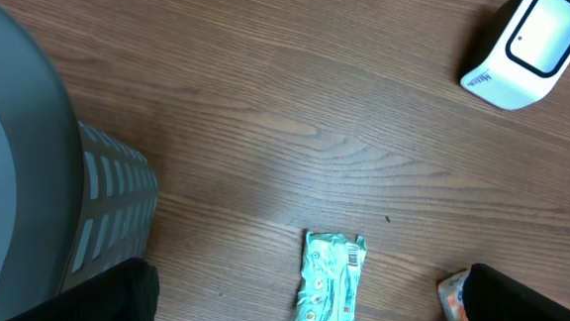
For alignment with the white barcode scanner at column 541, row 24, the direction of travel is right.
For alignment with the teal packet at column 332, row 254, the direction of travel is right.
The forward distance from the fingertips along the gripper's pointing direction to the teal packet at column 332, row 254 is 217 mm.
Looking down the gripper's axis, the fingertips are behind the white barcode scanner by 319 mm.
